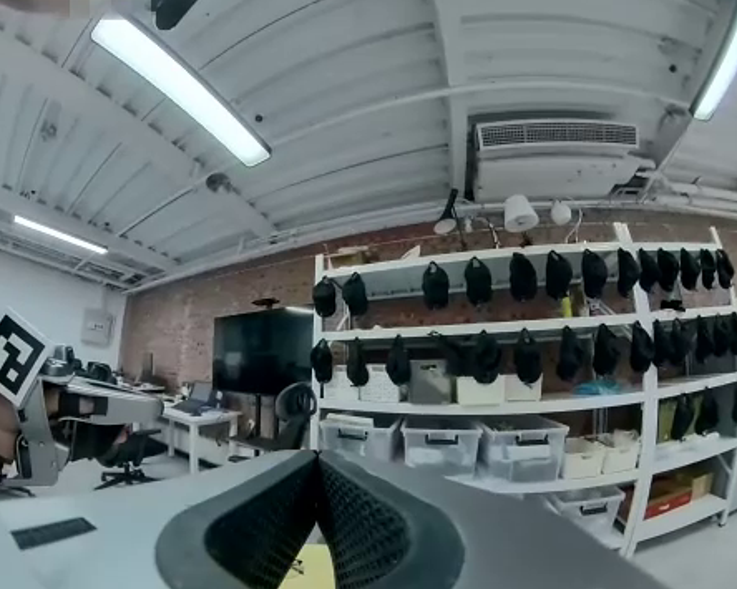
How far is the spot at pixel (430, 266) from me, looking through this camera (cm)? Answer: Approximately 150.0 centimetres
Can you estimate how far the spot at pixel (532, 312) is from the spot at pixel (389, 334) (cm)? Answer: Approximately 122.6 centimetres
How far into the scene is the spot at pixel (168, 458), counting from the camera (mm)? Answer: Approximately 2051 millimetres
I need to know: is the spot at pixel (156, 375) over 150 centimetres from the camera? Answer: Yes
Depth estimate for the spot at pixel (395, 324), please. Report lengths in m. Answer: Approximately 2.141 metres
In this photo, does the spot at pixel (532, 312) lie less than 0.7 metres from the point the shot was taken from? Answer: No
